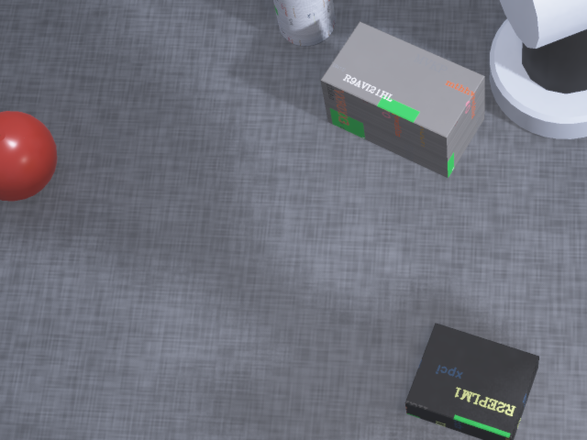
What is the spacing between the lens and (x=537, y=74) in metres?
1.24

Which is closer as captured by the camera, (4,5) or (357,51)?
(357,51)

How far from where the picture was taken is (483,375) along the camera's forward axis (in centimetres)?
114.3

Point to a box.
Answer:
(404,98)

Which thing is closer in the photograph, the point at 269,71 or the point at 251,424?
the point at 251,424

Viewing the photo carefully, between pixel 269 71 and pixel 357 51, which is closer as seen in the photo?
pixel 357 51

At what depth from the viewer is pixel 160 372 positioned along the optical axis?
3.960 ft

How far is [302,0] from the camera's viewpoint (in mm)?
1264

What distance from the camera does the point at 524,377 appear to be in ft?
3.74

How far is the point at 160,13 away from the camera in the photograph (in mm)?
1369

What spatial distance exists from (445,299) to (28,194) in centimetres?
37.5

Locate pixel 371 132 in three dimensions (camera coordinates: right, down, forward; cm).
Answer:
(6.9, -7.7, 126.3)

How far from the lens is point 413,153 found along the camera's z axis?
125.3 centimetres

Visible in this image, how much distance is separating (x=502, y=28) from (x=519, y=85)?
6.1 cm

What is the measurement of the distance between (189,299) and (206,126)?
0.17 meters

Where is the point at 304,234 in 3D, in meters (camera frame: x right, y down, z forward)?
(0.009, 0.012, 1.249)

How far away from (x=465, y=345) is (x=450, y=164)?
0.17 m

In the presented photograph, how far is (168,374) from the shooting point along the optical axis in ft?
3.96
